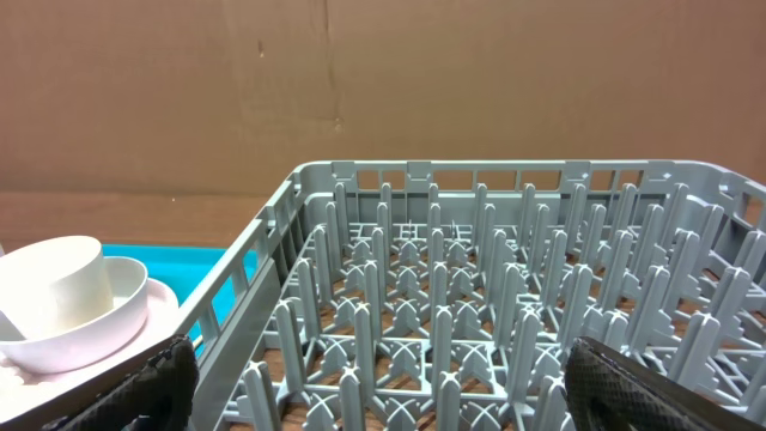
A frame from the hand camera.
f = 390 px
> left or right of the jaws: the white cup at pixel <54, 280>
left
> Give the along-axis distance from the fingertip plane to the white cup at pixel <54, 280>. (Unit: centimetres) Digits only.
16.6
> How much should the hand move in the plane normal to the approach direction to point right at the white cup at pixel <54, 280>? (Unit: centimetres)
left: 24.3, down: 9.3
